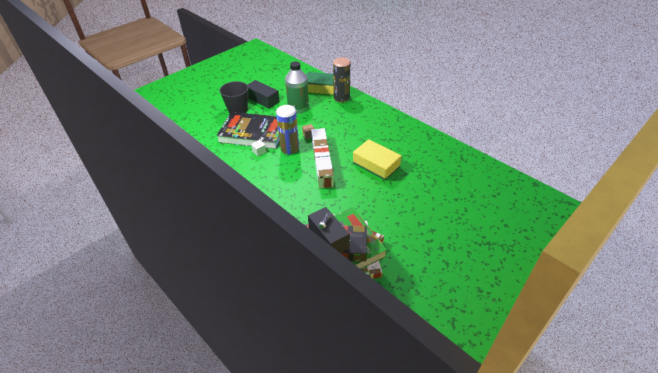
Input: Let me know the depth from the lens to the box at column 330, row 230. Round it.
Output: 84 centimeters.
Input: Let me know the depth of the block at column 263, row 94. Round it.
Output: 136 centimeters.
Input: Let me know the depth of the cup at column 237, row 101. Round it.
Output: 131 centimeters.
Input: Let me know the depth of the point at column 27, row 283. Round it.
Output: 178 centimeters.
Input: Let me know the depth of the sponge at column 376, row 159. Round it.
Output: 113 centimeters.
